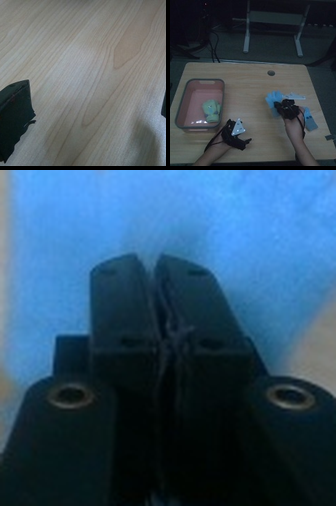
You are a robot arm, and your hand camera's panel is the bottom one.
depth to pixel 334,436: 7.0 centimeters
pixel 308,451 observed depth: 6.7 centimeters
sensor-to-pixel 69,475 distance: 6.1 centimeters
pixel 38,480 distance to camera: 6.0 centimeters
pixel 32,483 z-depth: 5.9 centimeters
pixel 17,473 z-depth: 6.0 centimeters
